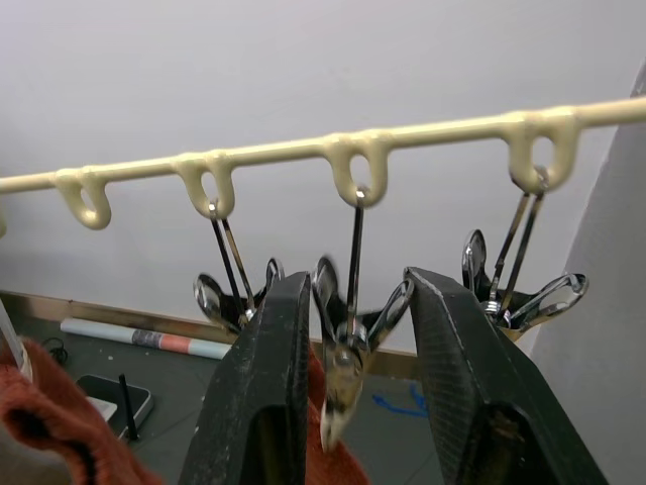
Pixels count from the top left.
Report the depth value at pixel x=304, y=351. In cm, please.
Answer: ~7.3 cm
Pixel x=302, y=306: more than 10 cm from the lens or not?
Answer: no
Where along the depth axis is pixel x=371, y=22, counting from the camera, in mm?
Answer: ~687 mm
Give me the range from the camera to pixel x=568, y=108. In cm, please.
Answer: ~8.7 cm
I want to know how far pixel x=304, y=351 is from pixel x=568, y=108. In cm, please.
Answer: ~7.8 cm
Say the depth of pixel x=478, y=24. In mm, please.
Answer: ~654 mm
